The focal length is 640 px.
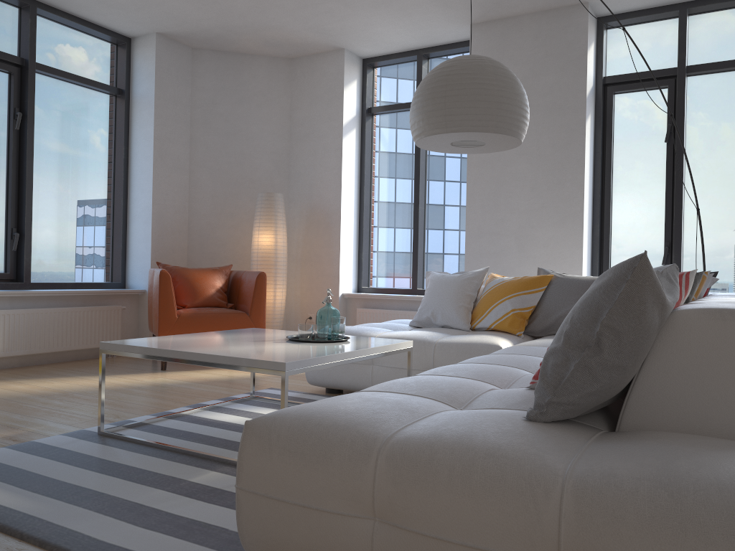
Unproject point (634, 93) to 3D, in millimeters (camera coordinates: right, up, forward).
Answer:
(2230, 1522, 5324)

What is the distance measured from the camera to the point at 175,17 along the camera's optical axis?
5568 millimetres

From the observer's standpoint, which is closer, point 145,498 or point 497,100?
point 145,498

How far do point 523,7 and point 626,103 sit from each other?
118cm

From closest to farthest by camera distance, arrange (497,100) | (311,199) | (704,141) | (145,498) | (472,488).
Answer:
(472,488) < (145,498) < (497,100) < (704,141) < (311,199)

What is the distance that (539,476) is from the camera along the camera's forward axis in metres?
1.27

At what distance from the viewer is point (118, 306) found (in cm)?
567

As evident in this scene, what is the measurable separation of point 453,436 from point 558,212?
4069 millimetres

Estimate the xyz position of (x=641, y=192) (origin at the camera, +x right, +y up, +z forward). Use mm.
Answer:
(2275, 689, 5287)

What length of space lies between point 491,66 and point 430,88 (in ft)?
0.99

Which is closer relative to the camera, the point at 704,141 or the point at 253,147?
the point at 704,141

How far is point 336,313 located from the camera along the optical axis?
3324 millimetres

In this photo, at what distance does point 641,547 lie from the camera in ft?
3.75

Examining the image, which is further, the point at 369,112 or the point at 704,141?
the point at 369,112

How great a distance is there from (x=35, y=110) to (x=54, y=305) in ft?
5.51

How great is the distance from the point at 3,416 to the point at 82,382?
107 cm

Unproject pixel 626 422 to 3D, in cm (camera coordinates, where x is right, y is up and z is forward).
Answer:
(67, -38, 164)

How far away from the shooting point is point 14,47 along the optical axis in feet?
17.2

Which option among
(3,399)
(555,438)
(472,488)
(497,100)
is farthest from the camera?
(3,399)

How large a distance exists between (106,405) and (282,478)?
8.17ft

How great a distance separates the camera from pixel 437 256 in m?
6.21

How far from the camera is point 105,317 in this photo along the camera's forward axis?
5558 mm

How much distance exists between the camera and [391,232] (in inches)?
255
